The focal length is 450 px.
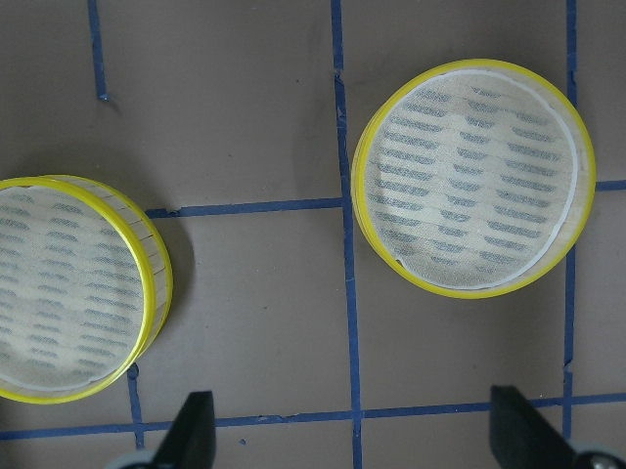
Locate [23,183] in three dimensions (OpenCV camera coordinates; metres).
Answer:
(-0.270, -0.048, 0.420)

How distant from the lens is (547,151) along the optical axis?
1.492 feet

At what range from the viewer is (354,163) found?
477mm

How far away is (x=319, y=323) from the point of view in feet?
1.643

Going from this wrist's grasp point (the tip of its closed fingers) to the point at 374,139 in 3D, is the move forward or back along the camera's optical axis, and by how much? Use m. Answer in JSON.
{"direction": "forward", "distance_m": 0.290}

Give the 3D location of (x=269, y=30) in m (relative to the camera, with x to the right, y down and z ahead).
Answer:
(-0.046, -0.207, 0.460)

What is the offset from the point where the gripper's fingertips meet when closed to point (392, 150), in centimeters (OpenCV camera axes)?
(6.6, -14.1, 29.4)

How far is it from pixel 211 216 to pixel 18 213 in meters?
0.190

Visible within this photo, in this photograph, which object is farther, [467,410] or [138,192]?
[467,410]

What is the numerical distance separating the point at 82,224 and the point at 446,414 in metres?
0.442

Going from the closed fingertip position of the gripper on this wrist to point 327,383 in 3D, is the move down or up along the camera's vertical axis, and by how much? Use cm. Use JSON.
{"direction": "down", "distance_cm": 10.9}

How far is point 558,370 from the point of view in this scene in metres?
0.509

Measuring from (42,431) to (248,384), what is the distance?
242mm

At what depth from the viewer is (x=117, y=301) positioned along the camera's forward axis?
1.530 feet

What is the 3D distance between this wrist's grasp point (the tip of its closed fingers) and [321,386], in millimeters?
367

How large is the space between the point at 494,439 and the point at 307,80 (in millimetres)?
399

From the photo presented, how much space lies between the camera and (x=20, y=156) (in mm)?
474

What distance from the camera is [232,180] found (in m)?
0.479

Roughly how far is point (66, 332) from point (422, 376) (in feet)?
1.259

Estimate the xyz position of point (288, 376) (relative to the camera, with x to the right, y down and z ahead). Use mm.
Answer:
(-30, 159, 508)

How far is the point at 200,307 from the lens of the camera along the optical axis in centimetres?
49.6

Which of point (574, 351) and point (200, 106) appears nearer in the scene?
point (200, 106)

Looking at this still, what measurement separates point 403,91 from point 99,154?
1.036 ft

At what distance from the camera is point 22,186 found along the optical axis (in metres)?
0.423

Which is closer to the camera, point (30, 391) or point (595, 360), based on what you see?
point (30, 391)
